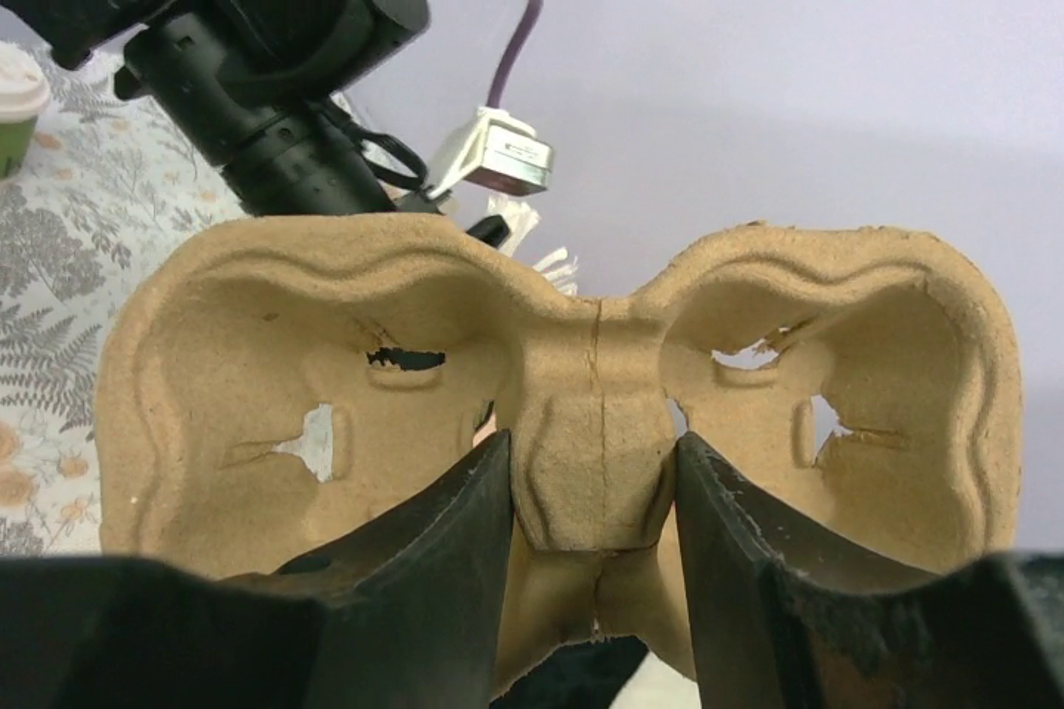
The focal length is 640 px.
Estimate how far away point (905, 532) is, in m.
0.168
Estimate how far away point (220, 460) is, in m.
0.149
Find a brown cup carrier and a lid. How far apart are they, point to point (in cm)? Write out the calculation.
Brown cup carrier: pixel (249, 331), depth ≈ 15.0 cm
Lid: pixel (5, 81), depth ≈ 52.8 cm
Difference in the image plane ≈ 46.8 cm
Depth difference = 52.8 - 15.0 = 37.8 cm
Straight-line distance = sqrt(difference in the image plane^2 + depth difference^2) = sqrt(46.8^2 + 37.8^2) = 60.2 cm
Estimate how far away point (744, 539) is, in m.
0.081
